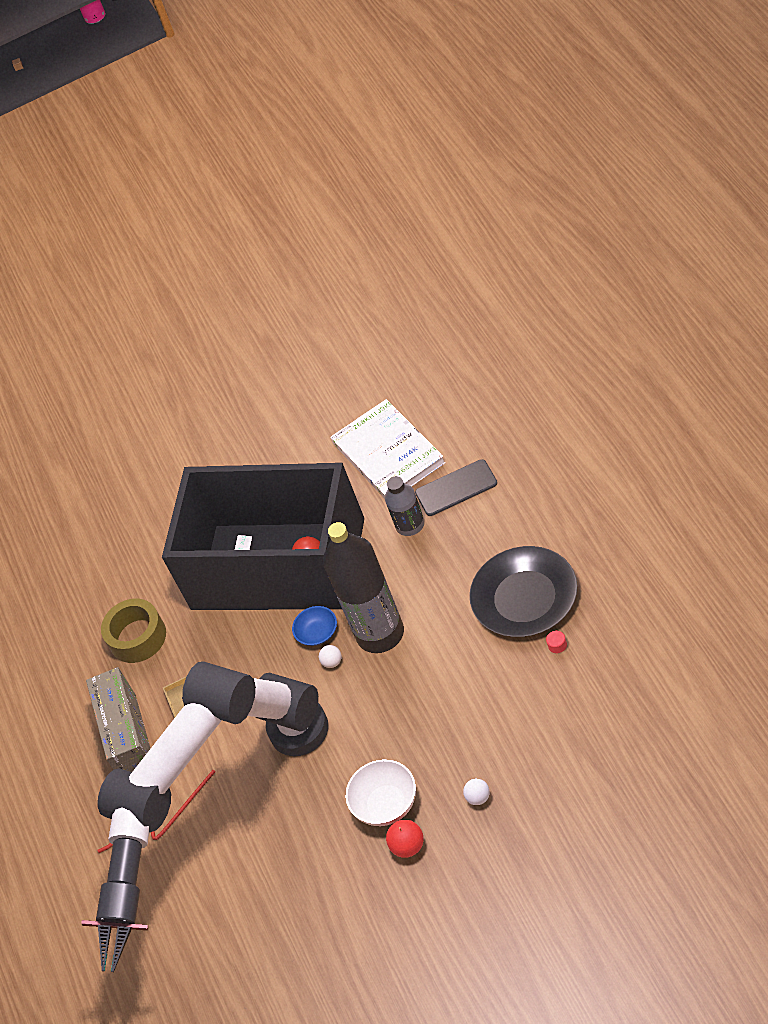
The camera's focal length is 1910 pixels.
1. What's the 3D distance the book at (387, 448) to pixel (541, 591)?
approx. 45 centimetres
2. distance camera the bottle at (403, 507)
approx. 341 centimetres
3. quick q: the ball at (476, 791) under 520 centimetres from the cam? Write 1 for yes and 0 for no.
1
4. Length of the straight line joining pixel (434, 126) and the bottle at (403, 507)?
approx. 109 centimetres
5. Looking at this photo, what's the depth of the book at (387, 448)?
approx. 358 centimetres
